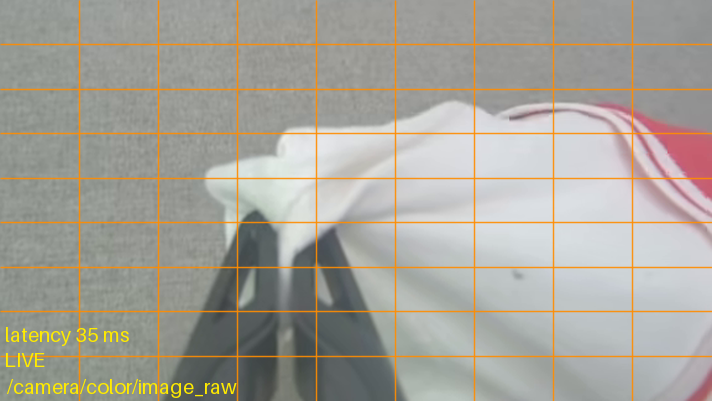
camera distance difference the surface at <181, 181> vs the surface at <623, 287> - 5 inches
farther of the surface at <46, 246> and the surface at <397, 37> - The surface at <397, 37>
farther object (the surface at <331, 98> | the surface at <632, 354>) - The surface at <331, 98>
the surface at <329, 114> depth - 11 inches
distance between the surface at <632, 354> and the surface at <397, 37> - 9 inches
